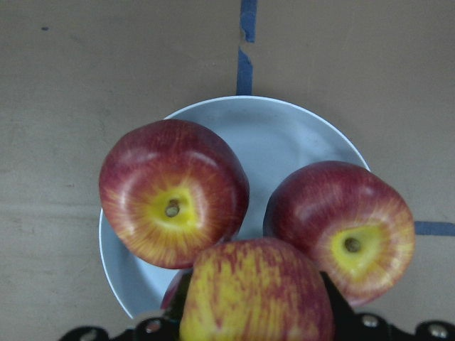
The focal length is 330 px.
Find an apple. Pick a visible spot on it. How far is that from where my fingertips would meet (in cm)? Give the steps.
Where the fingertips would meet: pixel (253, 290), depth ≈ 16.0 cm
Apple: pixel (332, 209), depth ≈ 15.8 cm
Forward = object depth − fingertip depth = 15.8 − 16.0 = -0.2 cm
Right of the fingertips ≈ 3.8 cm
Down from the fingertips ≈ -4.0 cm
Total distance = √(forward² + right² + down²) = √((-0.2)² + 3.8² + (-4.0)²) = 5.5 cm
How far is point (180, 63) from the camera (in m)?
0.21
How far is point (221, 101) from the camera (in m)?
0.20
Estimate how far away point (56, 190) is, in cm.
22.3
